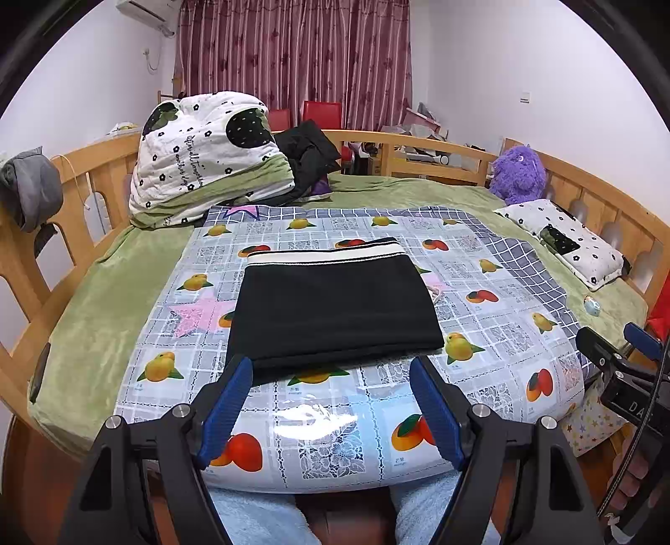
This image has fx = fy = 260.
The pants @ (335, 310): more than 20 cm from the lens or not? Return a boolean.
True
